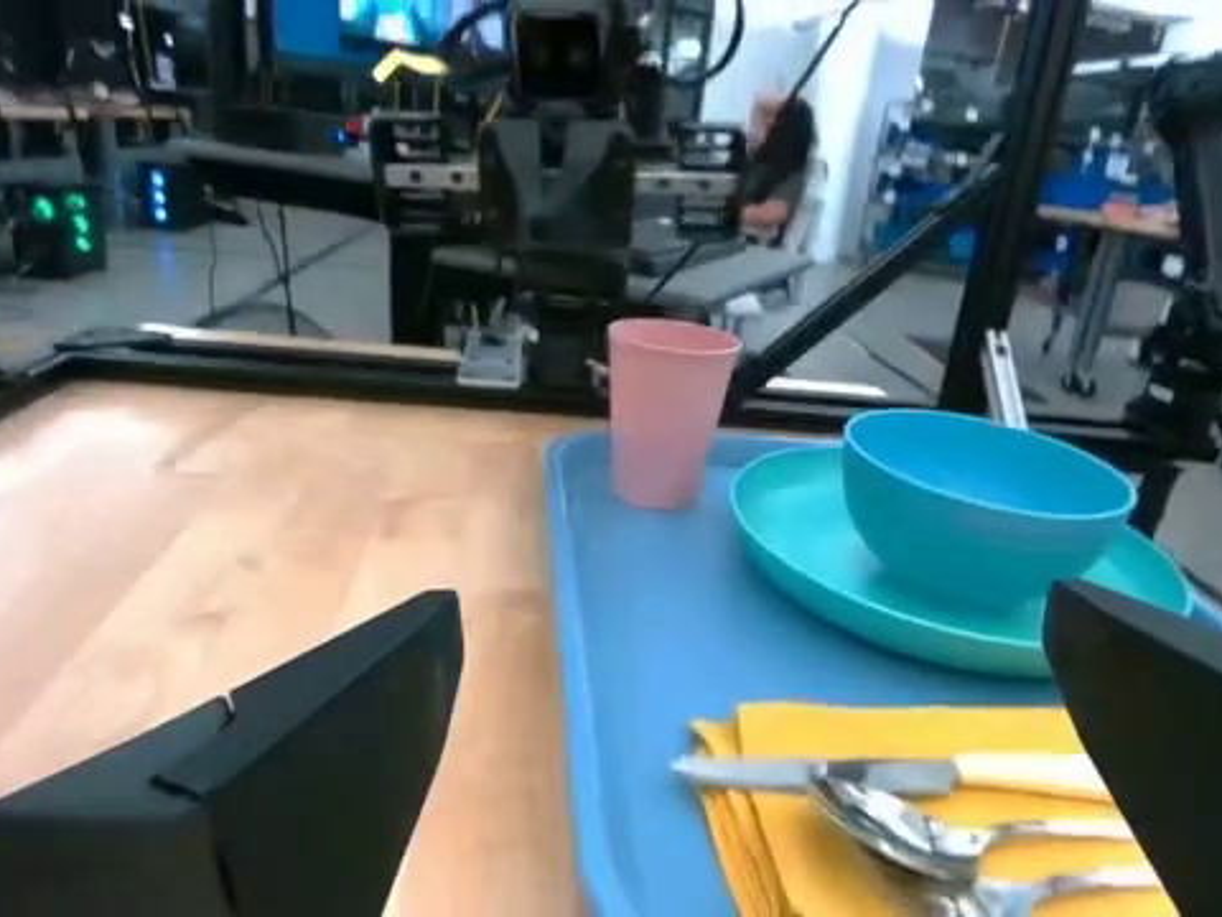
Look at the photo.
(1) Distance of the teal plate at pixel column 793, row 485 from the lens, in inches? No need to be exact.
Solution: roughly 22 in
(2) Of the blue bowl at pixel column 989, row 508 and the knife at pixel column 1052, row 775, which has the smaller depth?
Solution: the knife
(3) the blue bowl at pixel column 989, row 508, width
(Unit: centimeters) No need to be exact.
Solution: roughly 13 cm
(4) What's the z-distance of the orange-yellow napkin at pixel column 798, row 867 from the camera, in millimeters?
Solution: roughly 261 mm
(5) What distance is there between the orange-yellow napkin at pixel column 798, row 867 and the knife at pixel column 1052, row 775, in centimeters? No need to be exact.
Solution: roughly 13 cm
